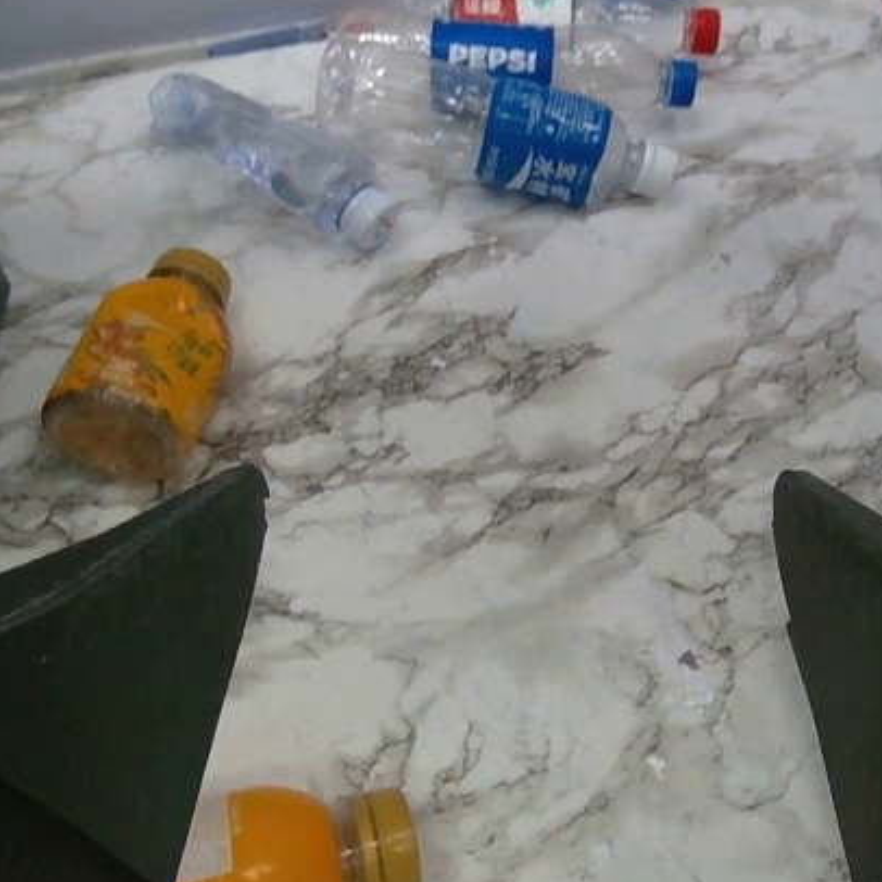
To tow the small orange bottle near (x=257, y=839) toward the nearer side edge of the picture, do you pull it right?
1) no 2) yes
1
If the arm picks up the blue-labelled bottle near (x=528, y=137) and sets it down on the small orange bottle near (x=257, y=839), is its sideways motion in the image rightward?
1) no 2) yes
1
With y measured upward from the image's bottom edge, which of the blue-labelled bottle near (x=528, y=137) or the small orange bottle near (x=257, y=839) comes first when sorting by y descending?
1) the small orange bottle 2) the blue-labelled bottle
2
